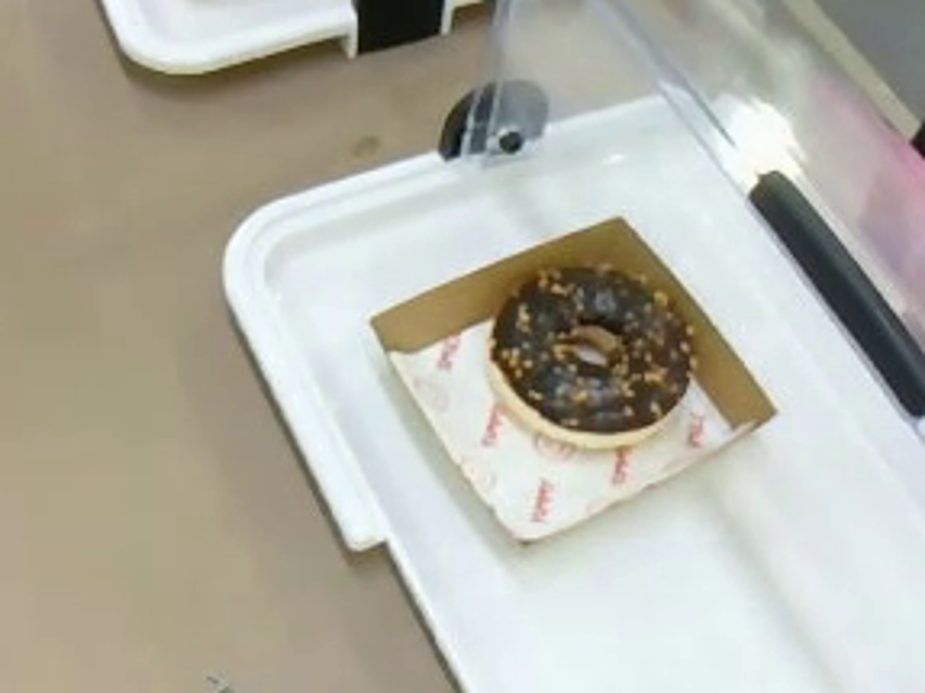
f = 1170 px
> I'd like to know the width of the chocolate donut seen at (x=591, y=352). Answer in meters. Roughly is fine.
0.09 meters.
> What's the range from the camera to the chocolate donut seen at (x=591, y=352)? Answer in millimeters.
526 millimeters.
